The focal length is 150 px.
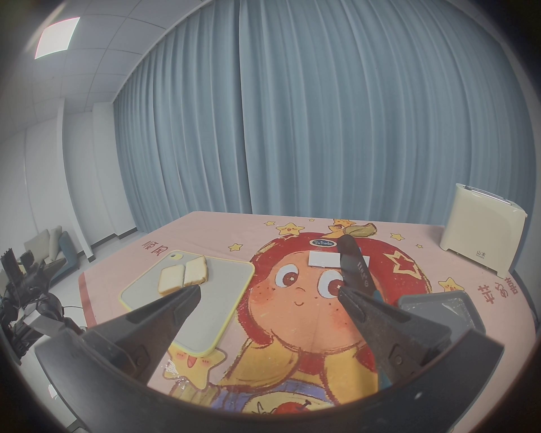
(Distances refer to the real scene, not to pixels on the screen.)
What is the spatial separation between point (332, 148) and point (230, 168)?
75.8 centimetres

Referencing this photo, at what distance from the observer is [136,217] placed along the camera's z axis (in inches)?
92.54

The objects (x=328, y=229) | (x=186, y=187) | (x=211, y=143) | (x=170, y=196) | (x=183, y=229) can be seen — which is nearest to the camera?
(x=328, y=229)

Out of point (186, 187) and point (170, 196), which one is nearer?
point (186, 187)

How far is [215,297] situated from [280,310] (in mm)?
110

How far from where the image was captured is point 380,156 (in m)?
0.702

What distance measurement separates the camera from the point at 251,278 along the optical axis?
262 mm

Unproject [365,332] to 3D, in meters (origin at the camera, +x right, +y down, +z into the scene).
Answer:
(0.055, 0.066, 0.061)

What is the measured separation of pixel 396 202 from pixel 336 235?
0.734 m

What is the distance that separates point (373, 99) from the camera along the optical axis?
1.919 ft

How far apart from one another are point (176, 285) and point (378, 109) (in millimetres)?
1158

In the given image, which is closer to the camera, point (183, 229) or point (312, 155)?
point (183, 229)

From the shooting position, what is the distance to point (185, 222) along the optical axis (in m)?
0.580

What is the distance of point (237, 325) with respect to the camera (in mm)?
175

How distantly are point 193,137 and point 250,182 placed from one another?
762mm

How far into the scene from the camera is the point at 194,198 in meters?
1.394

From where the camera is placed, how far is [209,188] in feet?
4.208

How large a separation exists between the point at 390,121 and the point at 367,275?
38.12 inches

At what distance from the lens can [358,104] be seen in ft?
2.089

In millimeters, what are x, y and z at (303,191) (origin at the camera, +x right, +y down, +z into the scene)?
(230, -175, 976)

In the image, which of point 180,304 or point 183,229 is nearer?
point 180,304

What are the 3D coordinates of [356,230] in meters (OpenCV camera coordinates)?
(0.254, 0.039, 0.389)

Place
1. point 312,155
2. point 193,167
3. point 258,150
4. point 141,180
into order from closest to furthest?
1. point 312,155
2. point 258,150
3. point 193,167
4. point 141,180
